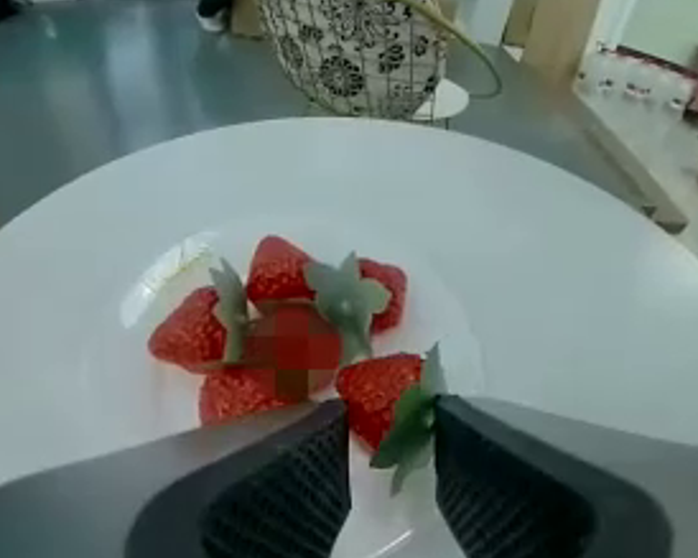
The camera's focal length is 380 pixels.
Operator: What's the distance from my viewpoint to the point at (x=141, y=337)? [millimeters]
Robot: approx. 157 mm
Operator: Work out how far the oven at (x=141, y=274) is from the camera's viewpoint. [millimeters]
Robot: no oven in view
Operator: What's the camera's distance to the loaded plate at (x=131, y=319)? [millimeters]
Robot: approx. 162 mm
